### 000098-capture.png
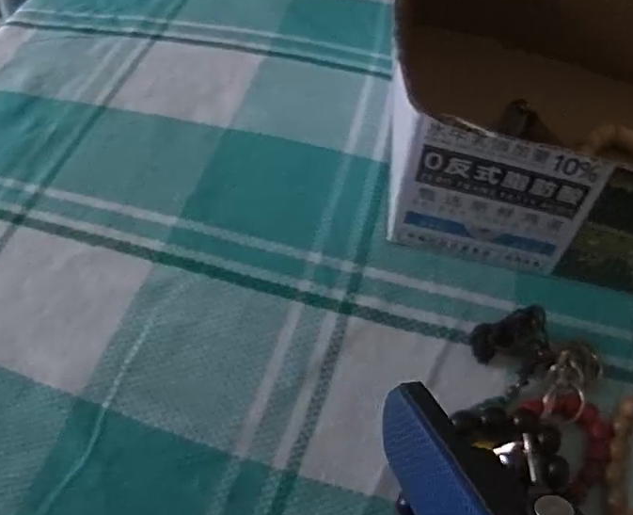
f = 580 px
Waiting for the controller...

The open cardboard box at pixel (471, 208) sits twenty-six centimetres from the camera.
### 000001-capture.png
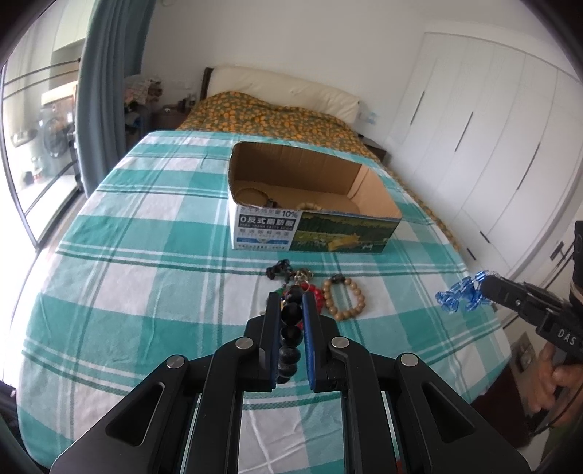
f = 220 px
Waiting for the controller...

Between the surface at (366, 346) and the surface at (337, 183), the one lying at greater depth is the surface at (337, 183).
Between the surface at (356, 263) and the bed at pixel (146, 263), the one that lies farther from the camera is the surface at (356, 263).
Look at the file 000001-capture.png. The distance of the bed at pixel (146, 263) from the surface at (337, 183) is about forty-three centimetres.
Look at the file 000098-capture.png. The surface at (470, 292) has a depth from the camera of twenty-seven centimetres.
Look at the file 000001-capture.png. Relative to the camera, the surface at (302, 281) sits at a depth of thirty-one centimetres.
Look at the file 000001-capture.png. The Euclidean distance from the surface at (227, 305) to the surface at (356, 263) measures twenty-two centimetres.
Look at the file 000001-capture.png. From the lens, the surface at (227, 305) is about twenty-six centimetres away.
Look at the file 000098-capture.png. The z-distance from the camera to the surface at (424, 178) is twenty-five centimetres.
